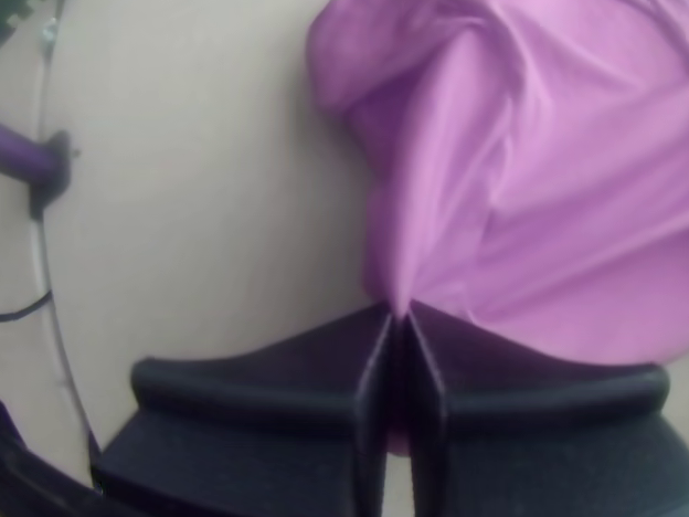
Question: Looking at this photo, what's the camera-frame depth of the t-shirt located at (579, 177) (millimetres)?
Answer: 144 mm.

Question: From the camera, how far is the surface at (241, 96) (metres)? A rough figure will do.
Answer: 0.18 m.

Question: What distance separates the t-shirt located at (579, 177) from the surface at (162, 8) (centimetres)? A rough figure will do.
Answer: 28 cm.

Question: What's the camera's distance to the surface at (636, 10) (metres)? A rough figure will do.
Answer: 0.15 m.

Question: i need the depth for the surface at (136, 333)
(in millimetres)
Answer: 179 mm.

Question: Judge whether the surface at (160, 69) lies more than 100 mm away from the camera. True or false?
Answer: True.

